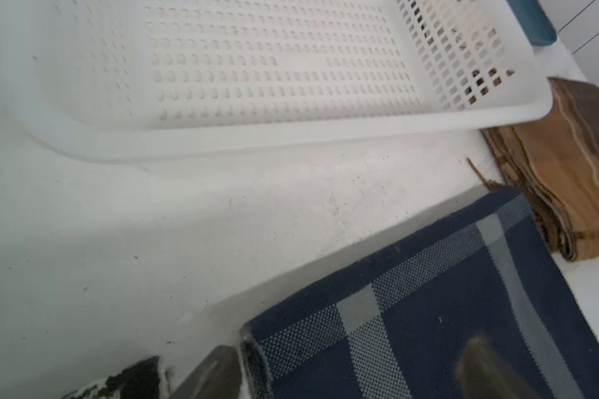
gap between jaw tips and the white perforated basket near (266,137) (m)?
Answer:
0.09
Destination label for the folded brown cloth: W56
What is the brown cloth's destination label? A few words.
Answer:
Label W56
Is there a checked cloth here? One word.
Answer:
Yes
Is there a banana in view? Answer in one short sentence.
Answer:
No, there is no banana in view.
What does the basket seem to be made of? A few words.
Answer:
White plastic
